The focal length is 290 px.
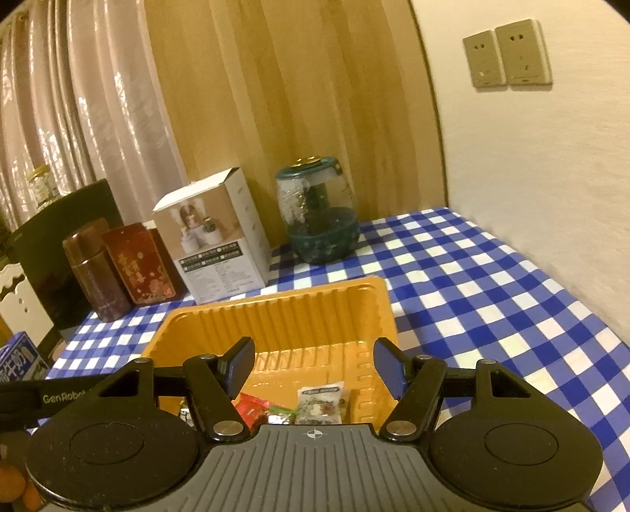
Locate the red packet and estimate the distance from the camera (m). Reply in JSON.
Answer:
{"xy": [252, 410], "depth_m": 0.241}

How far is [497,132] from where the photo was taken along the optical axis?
1.146ft

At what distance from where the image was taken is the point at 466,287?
0.353m

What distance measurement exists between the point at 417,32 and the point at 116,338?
2.722ft

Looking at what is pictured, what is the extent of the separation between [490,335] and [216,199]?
398mm

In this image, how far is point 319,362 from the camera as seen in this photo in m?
0.314

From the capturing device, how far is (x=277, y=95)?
1.523ft

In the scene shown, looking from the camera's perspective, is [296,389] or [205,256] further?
[205,256]

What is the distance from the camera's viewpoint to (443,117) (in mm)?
490

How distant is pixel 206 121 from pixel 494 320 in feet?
1.826

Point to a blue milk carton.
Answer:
(18,358)

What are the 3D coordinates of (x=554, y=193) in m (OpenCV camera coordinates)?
(0.305, -0.100, 0.271)

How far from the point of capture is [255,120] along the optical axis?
481mm

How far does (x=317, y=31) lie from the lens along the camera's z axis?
40.8cm

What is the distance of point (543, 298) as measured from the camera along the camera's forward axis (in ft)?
0.935

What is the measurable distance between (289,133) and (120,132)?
124.4cm

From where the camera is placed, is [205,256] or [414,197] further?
[414,197]

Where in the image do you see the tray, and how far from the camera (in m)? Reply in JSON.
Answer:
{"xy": [276, 295], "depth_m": 0.328}

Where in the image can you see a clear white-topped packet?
(319, 402)

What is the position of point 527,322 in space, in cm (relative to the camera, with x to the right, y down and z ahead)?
(24.2, 5.8, 26.8)

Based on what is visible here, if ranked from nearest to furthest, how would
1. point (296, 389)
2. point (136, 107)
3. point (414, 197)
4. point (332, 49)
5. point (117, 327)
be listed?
point (296, 389), point (332, 49), point (117, 327), point (414, 197), point (136, 107)
